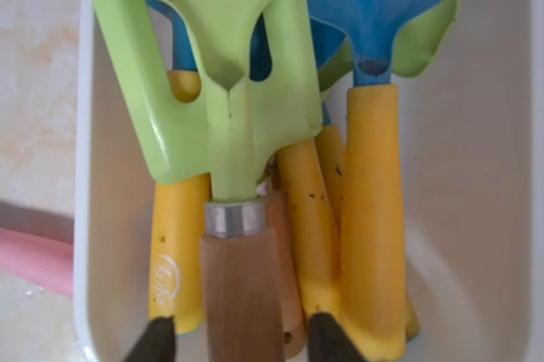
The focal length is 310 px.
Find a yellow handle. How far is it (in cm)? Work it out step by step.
Pixel: (371, 269)
Edge pixels: (371, 86), (374, 361)
Size in pixels = √((374 − 371)² + (361 − 86)²) = 275 px
Actual size ≈ 9.8 cm
Depth = focal length × actual size / size in pixels = 310 × 9.8 / 275 = 11.0 cm
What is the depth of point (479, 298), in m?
0.123
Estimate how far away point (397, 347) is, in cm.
12.0
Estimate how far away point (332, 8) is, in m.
0.113
